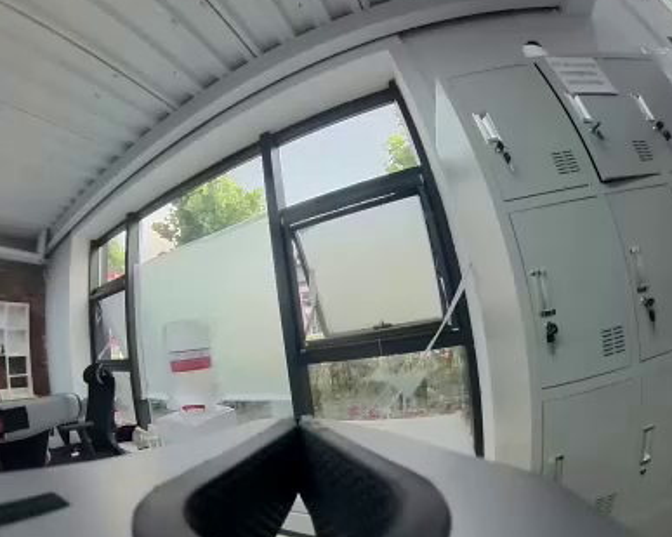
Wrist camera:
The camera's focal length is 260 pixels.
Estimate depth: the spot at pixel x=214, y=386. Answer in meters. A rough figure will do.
1.14 m
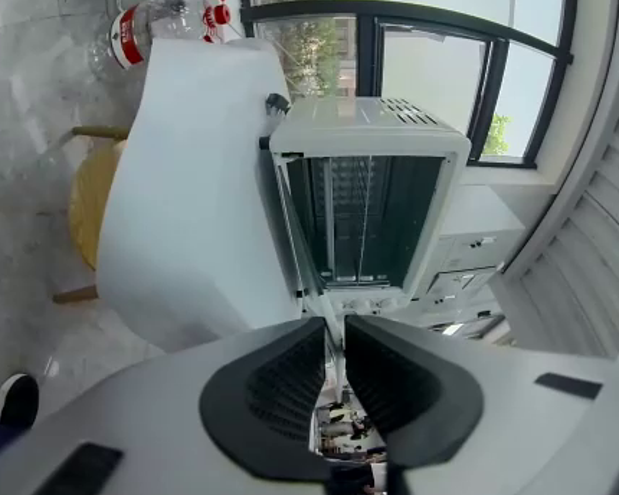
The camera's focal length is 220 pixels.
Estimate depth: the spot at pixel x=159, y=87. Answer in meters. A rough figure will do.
0.10 m
